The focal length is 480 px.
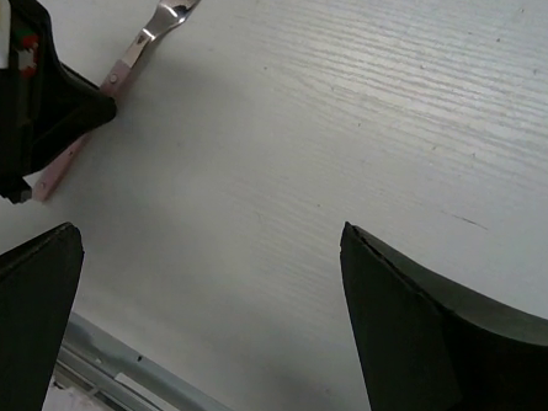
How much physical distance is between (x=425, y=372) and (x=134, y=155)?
10.11 inches

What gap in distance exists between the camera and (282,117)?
11.12 inches

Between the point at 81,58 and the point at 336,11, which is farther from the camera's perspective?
the point at 81,58

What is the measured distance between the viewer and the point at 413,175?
263 mm

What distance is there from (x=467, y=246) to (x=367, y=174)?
0.062m

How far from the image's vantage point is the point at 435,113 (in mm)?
260

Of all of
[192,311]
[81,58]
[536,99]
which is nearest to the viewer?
[536,99]

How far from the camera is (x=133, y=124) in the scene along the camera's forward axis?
31.0cm

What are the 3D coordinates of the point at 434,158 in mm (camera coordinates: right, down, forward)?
(84, -25, 260)

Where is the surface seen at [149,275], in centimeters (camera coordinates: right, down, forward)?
(-8.0, 4.5, 30.7)

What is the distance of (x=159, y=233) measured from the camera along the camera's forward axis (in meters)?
0.305

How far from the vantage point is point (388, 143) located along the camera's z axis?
0.266m

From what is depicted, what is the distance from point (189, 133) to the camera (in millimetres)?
299

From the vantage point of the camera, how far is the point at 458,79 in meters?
0.256

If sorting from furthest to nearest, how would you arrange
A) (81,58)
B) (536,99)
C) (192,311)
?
1. (81,58)
2. (192,311)
3. (536,99)

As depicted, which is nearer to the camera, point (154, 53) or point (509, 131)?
point (509, 131)

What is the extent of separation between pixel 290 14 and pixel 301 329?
183 millimetres

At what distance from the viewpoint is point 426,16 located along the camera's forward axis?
0.854ft

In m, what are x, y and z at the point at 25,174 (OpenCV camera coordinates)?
(-0.135, -0.017, 0.250)

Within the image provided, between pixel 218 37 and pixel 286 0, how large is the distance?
0.153 ft

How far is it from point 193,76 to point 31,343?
0.220 m

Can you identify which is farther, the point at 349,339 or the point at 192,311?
the point at 192,311

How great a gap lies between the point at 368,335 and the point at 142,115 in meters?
0.233
